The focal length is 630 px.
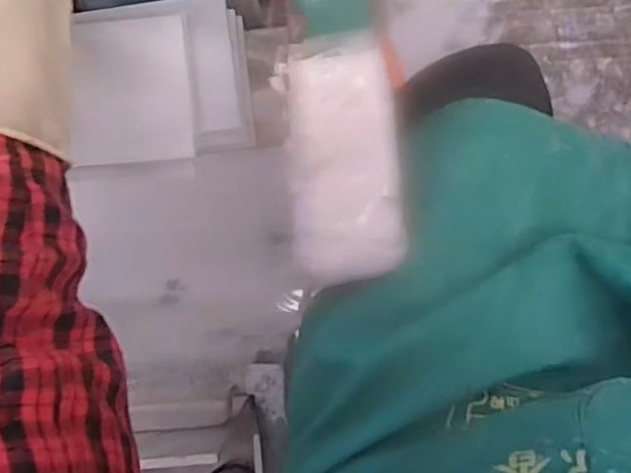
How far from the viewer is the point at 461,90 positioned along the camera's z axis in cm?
59.6

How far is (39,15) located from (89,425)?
0.208 m

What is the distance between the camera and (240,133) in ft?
1.608

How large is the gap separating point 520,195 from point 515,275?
81 mm

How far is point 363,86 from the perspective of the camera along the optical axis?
425mm

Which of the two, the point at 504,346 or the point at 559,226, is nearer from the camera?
the point at 504,346

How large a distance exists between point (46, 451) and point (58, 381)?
0.028 m

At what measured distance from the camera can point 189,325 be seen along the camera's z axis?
46.01 inches

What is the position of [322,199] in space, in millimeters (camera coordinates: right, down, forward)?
(5, -25, 426)

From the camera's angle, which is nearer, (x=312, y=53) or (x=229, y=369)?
(x=312, y=53)

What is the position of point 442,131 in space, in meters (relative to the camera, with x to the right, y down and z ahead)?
(0.103, -0.086, 0.513)

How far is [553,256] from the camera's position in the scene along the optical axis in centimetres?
46.5

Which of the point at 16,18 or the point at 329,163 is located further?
the point at 329,163

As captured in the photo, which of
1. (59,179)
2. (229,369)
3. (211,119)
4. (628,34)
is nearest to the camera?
(59,179)

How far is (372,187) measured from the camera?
42.8cm

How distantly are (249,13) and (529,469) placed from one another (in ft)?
1.254

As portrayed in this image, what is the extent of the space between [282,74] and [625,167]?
28.5 cm

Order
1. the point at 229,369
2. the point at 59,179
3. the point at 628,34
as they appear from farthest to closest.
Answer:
the point at 628,34 > the point at 229,369 > the point at 59,179

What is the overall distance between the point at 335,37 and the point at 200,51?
109 millimetres

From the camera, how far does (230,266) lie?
1198 millimetres

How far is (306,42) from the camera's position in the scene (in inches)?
16.88

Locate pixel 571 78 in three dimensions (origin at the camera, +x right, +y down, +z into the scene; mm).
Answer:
(446, -276, 1115)

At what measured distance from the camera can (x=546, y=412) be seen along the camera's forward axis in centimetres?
39.6
